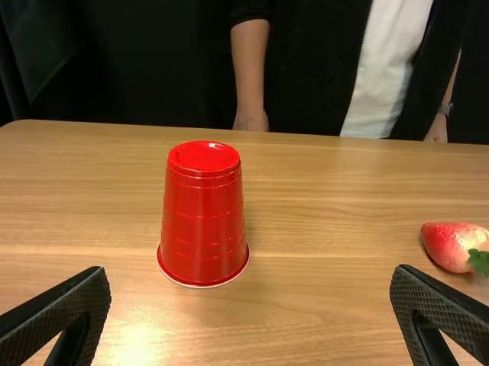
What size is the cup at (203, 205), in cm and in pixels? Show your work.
Physical size ≈ 13.4 cm
Endpoints: (203, 141), (203, 287)
Apparent size = 287 − 141 = 146 px
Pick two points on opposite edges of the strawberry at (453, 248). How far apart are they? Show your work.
Physical size ≈ 5.0 cm
Endpoints: (453, 271), (455, 222)
Apparent size = √((455 − 453)² + (271 − 222)²) = 49 px
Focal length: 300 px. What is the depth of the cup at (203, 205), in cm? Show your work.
Distance from the camera = focal length × physical size ÷ apparent size = 300 × 13.4 ÷ 146 = 27.5 cm
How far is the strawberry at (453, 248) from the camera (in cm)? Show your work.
Distance from the camera = focal length × physical size ÷ apparent size = 300 × 5.0 ÷ 49 = 30.6 cm
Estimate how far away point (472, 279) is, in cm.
30.9
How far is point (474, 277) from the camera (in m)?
0.311
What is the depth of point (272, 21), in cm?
59.9
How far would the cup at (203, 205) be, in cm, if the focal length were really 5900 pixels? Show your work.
Distance from the camera = focal length × physical size ÷ apparent size = 5900 × 13.4 ÷ 146 = 541.5 cm
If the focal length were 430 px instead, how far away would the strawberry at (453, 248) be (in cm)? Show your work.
Distance from the camera = focal length × physical size ÷ apparent size = 430 × 5.0 ÷ 49 = 43.9 cm
